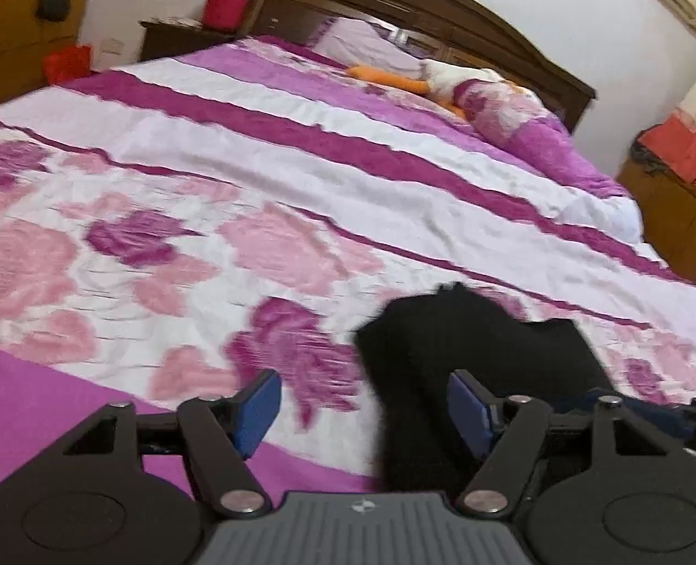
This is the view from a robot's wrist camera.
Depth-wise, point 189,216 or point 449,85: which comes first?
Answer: point 189,216
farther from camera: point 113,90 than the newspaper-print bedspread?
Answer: No newspaper-print bedspread visible.
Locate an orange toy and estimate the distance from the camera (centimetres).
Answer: 388,77, 152.0 cm
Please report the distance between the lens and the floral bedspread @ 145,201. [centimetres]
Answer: 35.6
